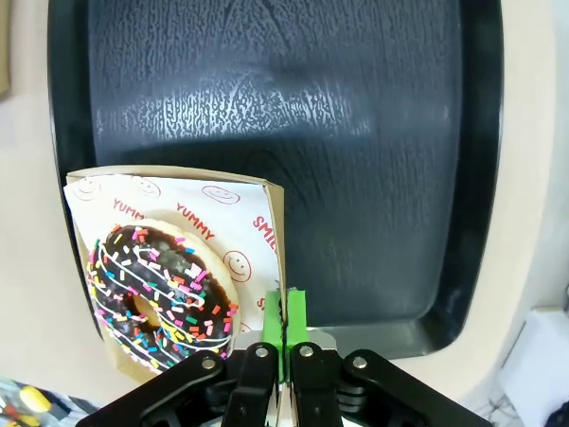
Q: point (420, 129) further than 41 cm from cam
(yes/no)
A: No
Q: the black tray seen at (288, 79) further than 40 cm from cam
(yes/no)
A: No
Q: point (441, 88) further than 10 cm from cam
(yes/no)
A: Yes
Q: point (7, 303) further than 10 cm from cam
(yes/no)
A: Yes
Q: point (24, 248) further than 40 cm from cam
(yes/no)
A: No
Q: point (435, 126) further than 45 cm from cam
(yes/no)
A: No
